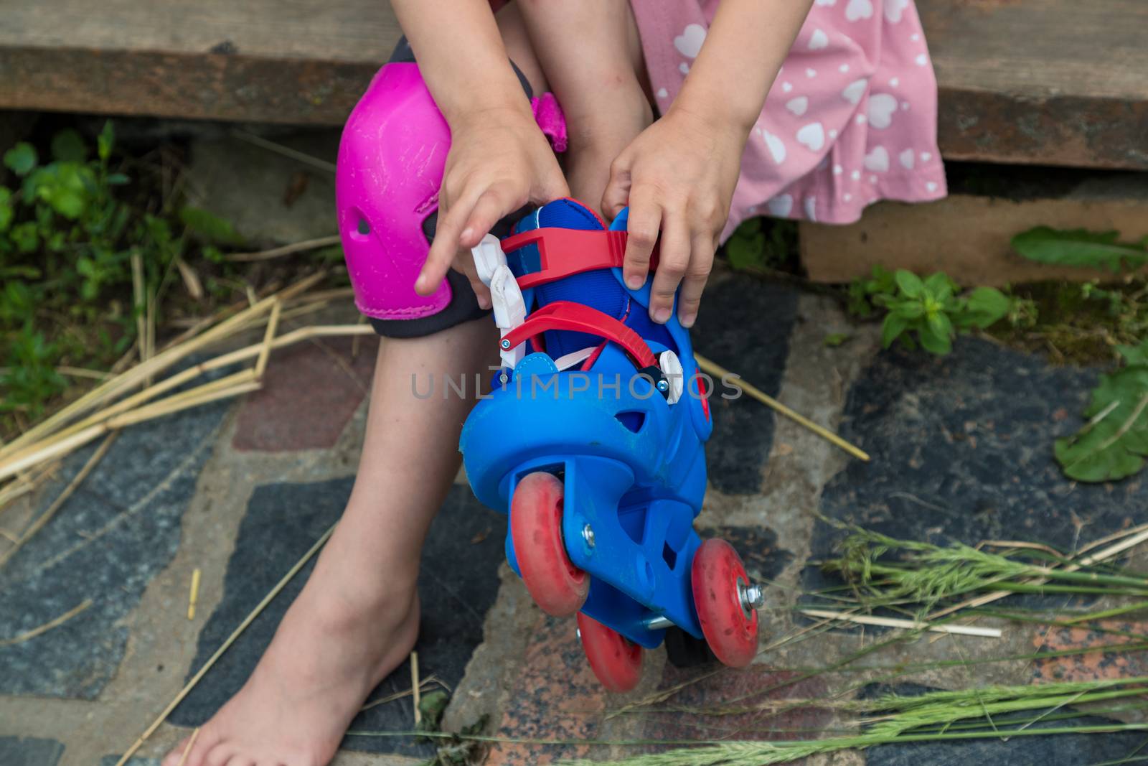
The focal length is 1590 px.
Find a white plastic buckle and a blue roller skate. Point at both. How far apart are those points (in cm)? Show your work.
White plastic buckle: at (501, 293), depth ≈ 78.6 cm
Blue roller skate: at (600, 448), depth ≈ 74.6 cm
Offset in the image plane ≈ 9.0 cm
Depth offset = 78.6 − 74.6 = 4.0 cm
Distance = √(offset in the image plane² + depth offset²) = √(9.0² + 4.0²) = 9.8 cm
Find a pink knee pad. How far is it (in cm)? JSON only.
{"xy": [400, 189], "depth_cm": 84.5}
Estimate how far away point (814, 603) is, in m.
0.918
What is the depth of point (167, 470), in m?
1.105
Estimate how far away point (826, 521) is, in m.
0.955
